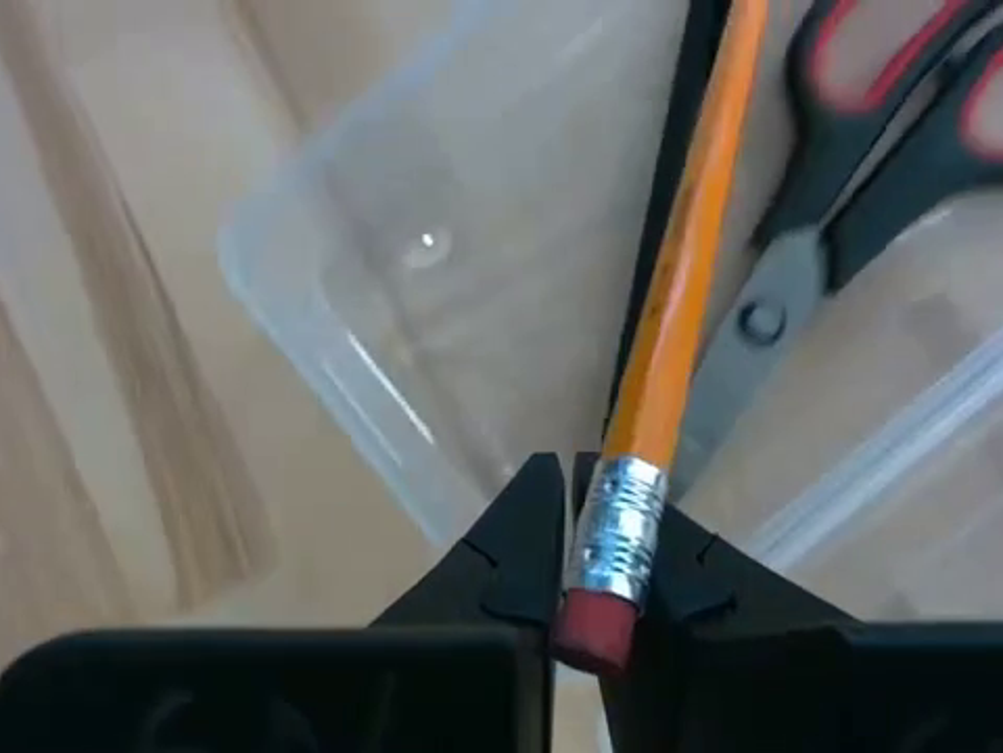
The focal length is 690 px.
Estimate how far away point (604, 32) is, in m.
0.178
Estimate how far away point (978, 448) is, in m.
0.162
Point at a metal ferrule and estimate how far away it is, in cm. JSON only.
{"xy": [609, 567], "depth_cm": 6.9}
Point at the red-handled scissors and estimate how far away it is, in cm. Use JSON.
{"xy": [939, 164], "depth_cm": 16.1}
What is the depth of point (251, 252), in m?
0.183
